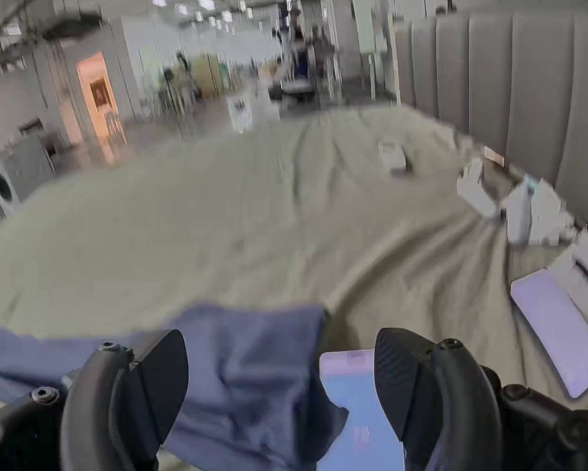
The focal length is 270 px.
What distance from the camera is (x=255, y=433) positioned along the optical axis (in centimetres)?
18.8

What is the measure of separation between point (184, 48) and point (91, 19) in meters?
2.827

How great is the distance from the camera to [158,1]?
467.1 centimetres

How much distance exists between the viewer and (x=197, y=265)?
0.380 metres

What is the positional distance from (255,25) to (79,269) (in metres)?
7.599

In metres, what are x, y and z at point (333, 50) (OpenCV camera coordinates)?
(0.613, -2.672, 3.274)

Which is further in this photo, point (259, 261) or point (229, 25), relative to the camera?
point (229, 25)

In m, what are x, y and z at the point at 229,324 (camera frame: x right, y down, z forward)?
(-0.068, 0.097, 0.277)

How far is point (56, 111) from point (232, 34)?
17.193ft

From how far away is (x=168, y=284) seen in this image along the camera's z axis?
1.164 feet

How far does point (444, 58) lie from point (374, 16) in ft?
11.190

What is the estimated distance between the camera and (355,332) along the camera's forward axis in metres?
0.263

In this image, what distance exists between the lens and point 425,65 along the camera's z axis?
0.684 meters

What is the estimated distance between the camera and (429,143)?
60.8 centimetres

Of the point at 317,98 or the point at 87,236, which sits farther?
the point at 317,98

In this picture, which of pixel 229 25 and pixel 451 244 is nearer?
pixel 451 244

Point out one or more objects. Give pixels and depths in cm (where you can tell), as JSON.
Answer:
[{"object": "lit phone", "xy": [360, 432], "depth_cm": 18.0}, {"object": "padded headboard", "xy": [565, 106]}]

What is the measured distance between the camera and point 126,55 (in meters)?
4.969
